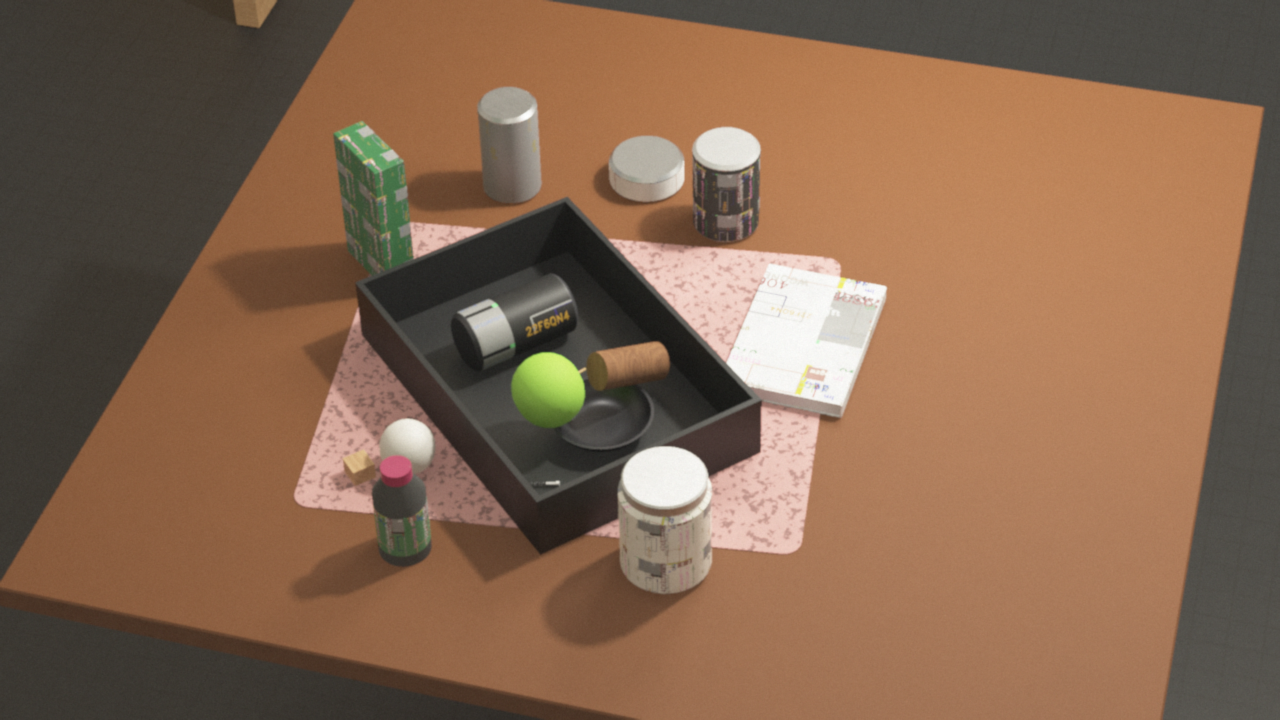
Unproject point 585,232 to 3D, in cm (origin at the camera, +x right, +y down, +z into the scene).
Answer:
(-5.9, -13.8, 280.3)

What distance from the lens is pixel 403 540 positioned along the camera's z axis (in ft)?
8.232

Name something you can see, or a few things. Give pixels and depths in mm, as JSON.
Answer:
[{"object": "box", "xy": [373, 199], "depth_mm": 2747}, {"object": "bowl", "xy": [609, 418], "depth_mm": 2669}]

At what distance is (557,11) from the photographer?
3207 mm

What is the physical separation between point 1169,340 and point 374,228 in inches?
33.70

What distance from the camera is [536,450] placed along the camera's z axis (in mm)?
2643

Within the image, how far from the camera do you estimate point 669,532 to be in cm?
243.5

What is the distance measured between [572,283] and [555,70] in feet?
1.290

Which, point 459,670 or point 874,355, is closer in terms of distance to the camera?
point 459,670

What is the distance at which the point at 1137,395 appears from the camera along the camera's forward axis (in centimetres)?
269.1

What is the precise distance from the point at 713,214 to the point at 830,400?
0.976 feet

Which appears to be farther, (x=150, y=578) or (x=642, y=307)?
(x=642, y=307)

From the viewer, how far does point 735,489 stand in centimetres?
260.1

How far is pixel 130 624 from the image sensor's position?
8.218ft

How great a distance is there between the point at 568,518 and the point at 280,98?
1731 mm

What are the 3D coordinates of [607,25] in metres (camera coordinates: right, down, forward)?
(-0.040, -0.411, 3.183)

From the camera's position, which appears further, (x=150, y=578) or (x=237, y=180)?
(x=237, y=180)

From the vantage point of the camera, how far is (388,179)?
8.960ft
